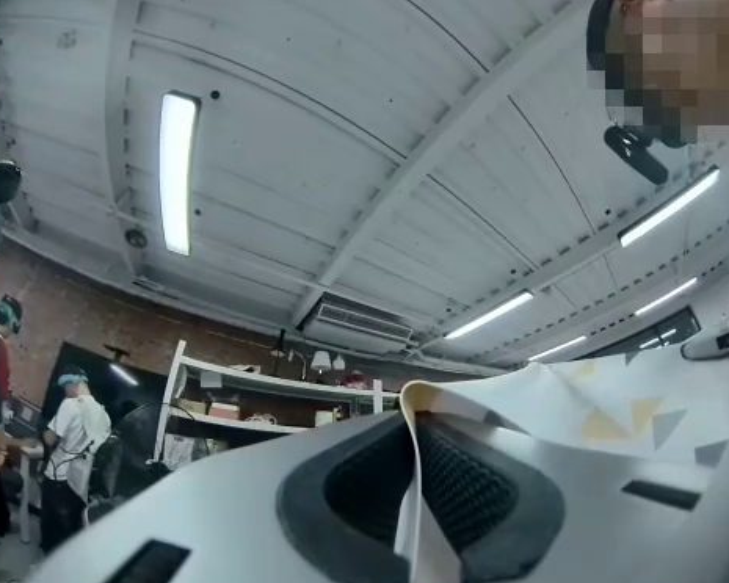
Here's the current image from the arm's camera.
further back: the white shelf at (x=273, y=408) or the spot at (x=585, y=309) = spot at (x=585, y=309)
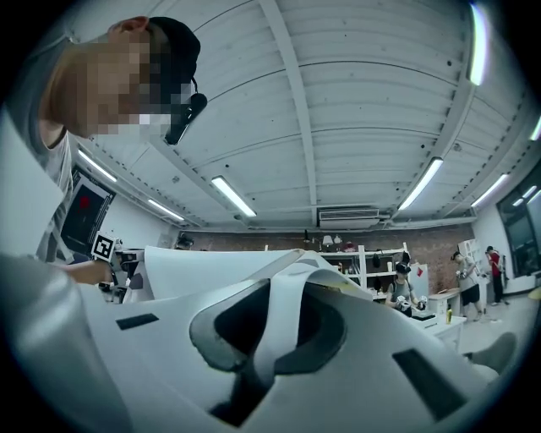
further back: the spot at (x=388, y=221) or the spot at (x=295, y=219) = spot at (x=295, y=219)
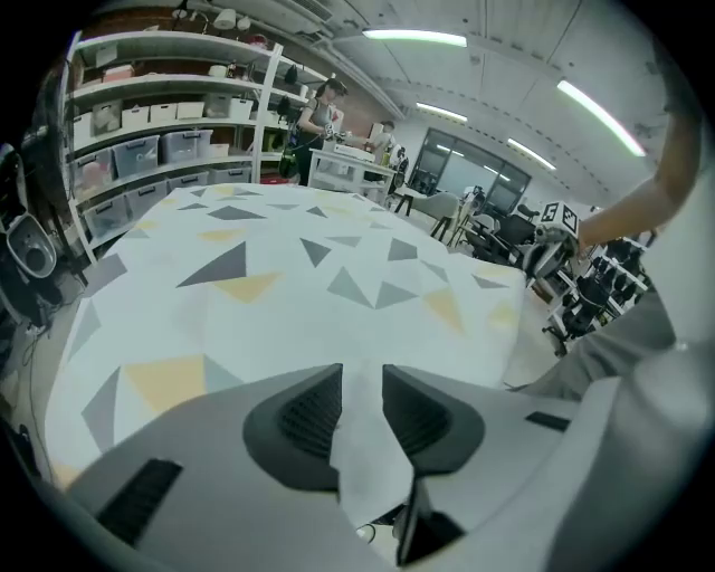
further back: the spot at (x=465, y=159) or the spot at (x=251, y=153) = spot at (x=465, y=159)
